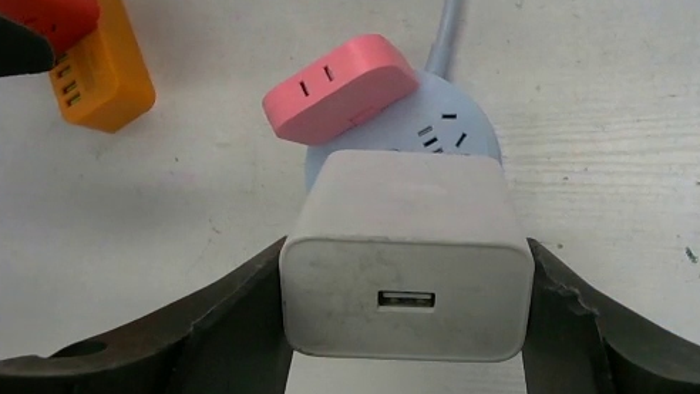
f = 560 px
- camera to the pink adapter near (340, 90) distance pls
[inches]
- Approximately 9.3 in.
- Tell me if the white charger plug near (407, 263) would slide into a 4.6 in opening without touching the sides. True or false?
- True.
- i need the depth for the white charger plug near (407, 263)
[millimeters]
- Approximately 114 mm.
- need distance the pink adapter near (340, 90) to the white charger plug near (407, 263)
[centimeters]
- Approximately 14.0 cm.
